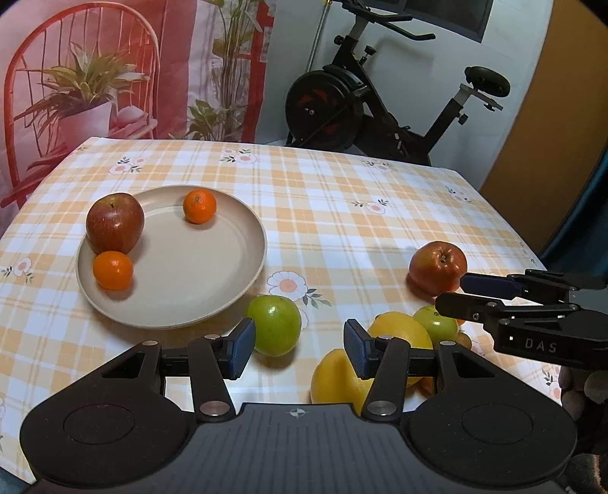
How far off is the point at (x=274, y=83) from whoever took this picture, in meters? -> It's 1.374 meters away.
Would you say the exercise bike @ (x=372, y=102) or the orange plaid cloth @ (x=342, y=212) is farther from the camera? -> The exercise bike is more distant.
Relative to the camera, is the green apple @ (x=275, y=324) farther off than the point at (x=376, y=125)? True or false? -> false
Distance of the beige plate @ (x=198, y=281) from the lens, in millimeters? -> 259 millimeters.
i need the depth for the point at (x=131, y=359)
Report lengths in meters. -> Maybe 0.079 meters.
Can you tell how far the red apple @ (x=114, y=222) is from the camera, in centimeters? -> 22.4 centimeters or so.
